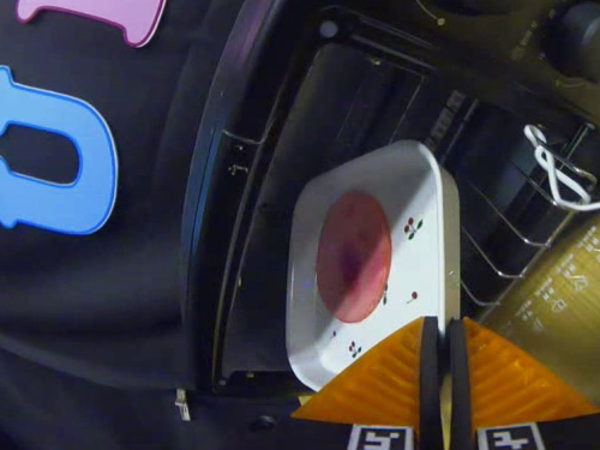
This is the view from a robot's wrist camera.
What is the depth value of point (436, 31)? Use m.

0.100

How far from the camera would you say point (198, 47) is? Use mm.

579

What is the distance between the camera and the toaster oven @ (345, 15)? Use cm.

9.5

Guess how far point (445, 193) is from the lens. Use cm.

14.9

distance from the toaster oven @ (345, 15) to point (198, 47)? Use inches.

22.8

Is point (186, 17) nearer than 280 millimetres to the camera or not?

no

